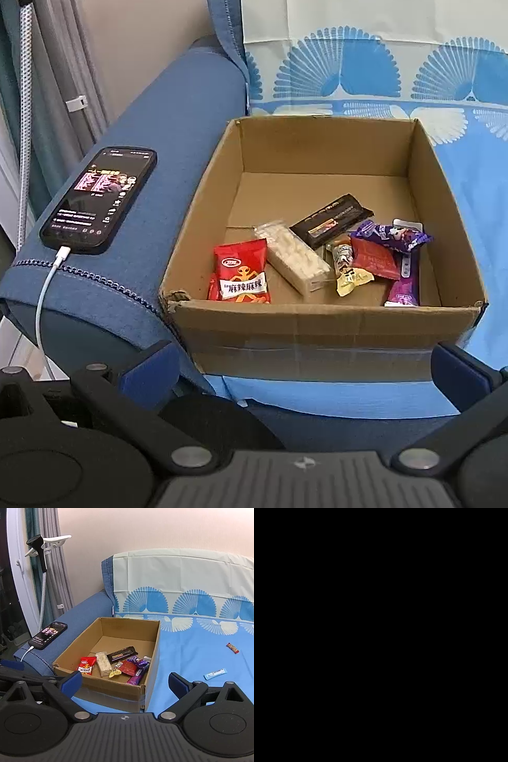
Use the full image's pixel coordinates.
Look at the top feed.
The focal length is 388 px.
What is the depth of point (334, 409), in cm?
37.5
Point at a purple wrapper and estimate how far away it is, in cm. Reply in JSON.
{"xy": [394, 235], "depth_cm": 45.4}
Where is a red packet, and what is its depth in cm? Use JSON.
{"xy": [242, 278], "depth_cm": 44.2}
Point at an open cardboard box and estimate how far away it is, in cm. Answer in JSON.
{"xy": [317, 324], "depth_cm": 31.9}
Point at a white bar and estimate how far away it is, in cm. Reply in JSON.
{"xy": [294, 256], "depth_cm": 44.9}
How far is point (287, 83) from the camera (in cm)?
77.2
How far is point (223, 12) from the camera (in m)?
0.692
